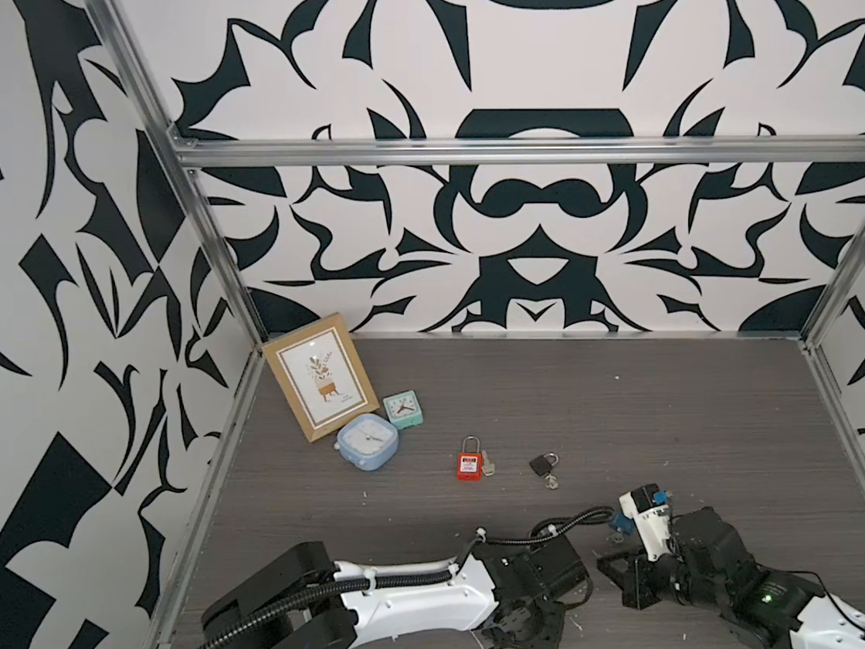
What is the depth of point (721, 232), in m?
1.112
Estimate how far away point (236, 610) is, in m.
0.469
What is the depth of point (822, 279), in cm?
117.8
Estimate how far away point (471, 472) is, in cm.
100.9
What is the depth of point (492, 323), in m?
1.265
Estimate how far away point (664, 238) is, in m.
1.109
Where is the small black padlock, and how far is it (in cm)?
(542, 464), 103.4 cm
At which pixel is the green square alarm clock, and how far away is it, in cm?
(404, 409), 109.1 cm
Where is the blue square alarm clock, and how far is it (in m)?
(368, 442), 1.025 m
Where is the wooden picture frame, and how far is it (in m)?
(324, 380), 1.050 m
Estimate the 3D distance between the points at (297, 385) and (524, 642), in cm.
58.3
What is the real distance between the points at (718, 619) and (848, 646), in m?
0.348
